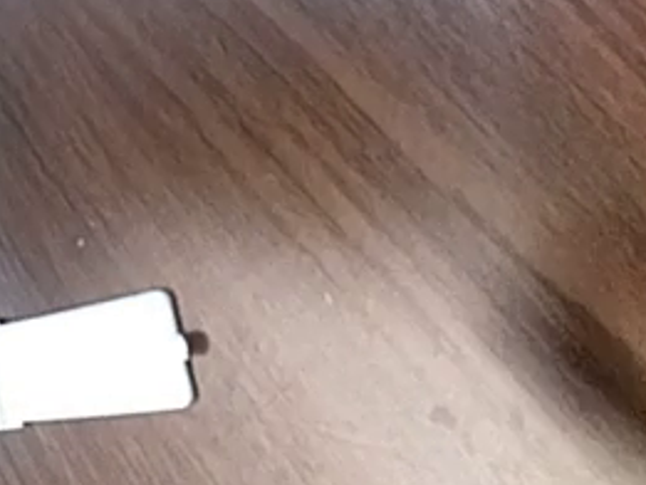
Find the difference in distance from the camera, the spot at (110, 387) versus the spot at (560, 468). Measure in cm. No need to be exact.
about 5 centimetres
How far from the camera would you say the spot at (154, 332) is? Measure in cm. No need to be exact.
about 17 centimetres
depth of the spot at (478, 419)
Measure in cm. No need to be exact.
about 13 centimetres
I'd like the distance from the camera to the spot at (298, 176). Measure in cm. No need to be exact.
about 15 centimetres
